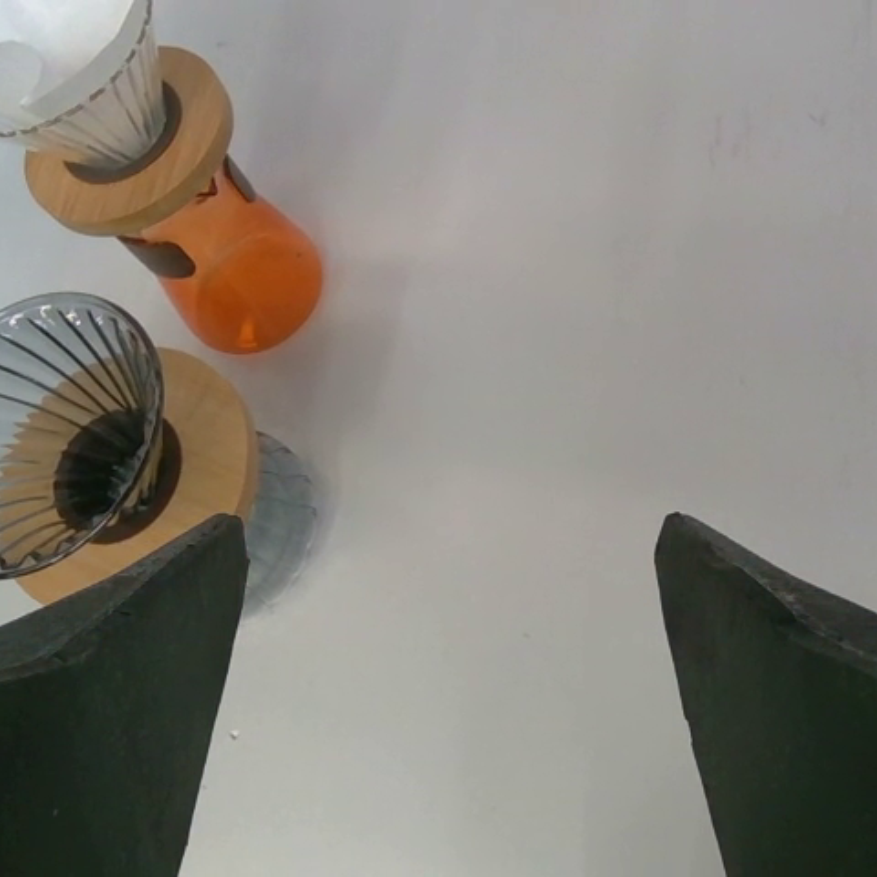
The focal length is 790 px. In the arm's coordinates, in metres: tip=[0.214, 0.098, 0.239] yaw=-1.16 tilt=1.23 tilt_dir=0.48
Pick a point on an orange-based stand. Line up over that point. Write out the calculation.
Orange-based stand: pixel (229, 256)
Where the gripper would land: (563, 638)
Gap right in the image ≈ -0.156 m
Gap up in the image ≈ 0.189 m
Image right, in the arm's axes = (cos(yaw), sin(yaw)) = (cos(-1.16), sin(-1.16)) = (0.399, -0.917)
Image up, in the arm's axes = (-sin(yaw), cos(yaw)) = (0.917, 0.399)
Move = gap right × image right + gap up × image up = -0.156 × (0.399, -0.917) + 0.189 × (0.917, 0.399) = (0.111, 0.218) m
Goal = tip + move = (0.214, 0.098) + (0.111, 0.218) = (0.325, 0.316) m
Length of the move = √(0.111² + 0.218²) = 0.245 m
Lined up before moving (within 0.02 m)? 0.245 ≥ 0.02, so no
